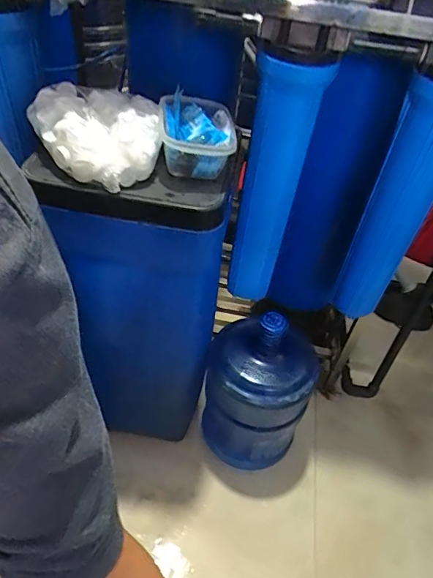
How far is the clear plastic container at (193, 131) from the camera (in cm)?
72.2
